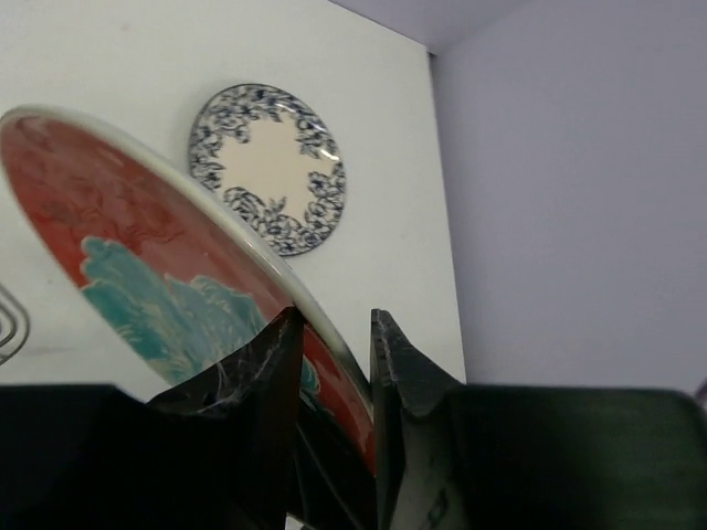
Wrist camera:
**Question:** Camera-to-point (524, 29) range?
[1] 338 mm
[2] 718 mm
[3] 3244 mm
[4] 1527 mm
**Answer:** 2

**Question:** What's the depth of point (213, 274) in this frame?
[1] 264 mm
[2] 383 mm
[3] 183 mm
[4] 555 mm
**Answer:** 3

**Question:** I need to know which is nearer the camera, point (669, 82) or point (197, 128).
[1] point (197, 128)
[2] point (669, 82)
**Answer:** 1

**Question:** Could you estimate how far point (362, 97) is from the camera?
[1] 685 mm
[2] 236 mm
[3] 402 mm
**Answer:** 1

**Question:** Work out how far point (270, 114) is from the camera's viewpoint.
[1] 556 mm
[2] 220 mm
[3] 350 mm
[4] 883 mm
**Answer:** 1

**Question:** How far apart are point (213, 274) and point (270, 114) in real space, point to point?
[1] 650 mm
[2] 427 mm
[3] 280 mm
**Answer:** 2

